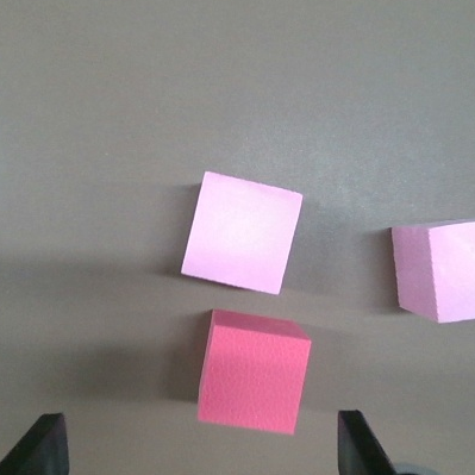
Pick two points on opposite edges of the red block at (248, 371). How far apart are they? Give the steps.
True span ~ 6.1 cm
Edge pixels: (202, 364), (303, 381)
Apparent span = sqrt((303 - 202)**2 + (381 - 364)**2) = 102 px
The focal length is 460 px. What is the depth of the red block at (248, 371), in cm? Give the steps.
Distance from the camera = focal length * true span / apparent span = 460 * 6.1 / 102 = 27.5 cm
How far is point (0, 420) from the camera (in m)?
0.329
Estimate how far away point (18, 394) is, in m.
0.328
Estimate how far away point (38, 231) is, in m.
0.322
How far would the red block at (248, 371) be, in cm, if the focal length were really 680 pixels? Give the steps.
Distance from the camera = focal length * true span / apparent span = 680 * 6.1 / 102 = 40.7 cm
